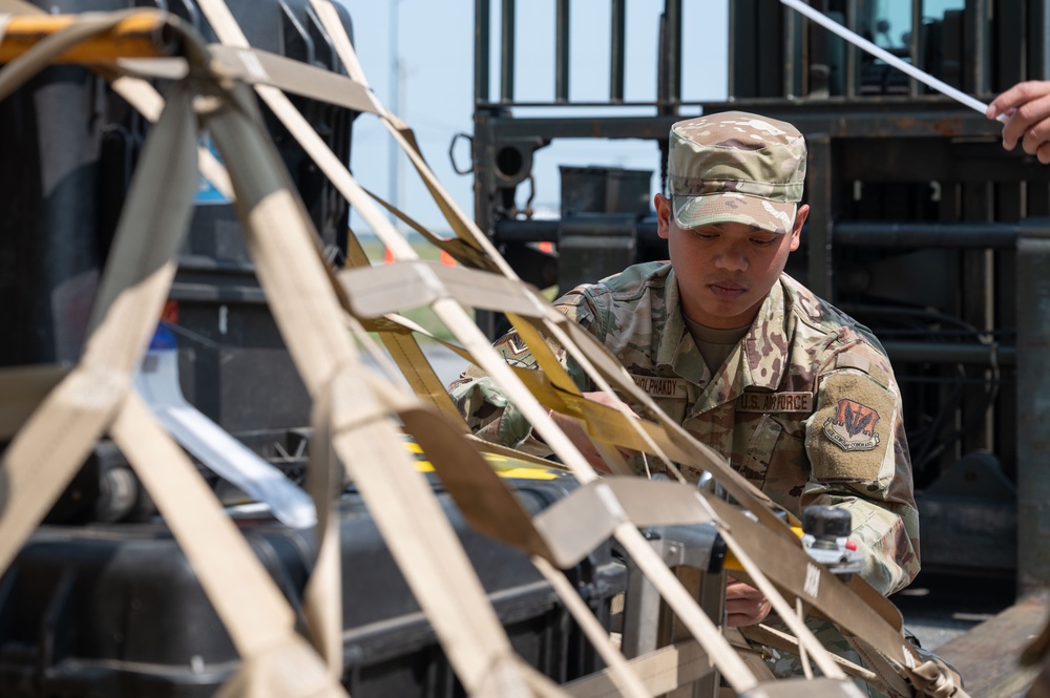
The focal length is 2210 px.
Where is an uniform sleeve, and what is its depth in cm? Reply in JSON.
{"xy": [865, 466], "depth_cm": 278.7}
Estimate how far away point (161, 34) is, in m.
1.907
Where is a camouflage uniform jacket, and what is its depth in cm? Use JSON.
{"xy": [752, 404], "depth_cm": 306.5}
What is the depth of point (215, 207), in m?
2.154
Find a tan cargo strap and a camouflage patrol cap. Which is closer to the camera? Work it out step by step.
Tan cargo strap: at (405, 351), depth: about 255.3 cm
Camouflage patrol cap: at (736, 171), depth: about 294.4 cm
Depths: 255.3 < 294.4
Closer to the camera: tan cargo strap
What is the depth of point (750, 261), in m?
2.962
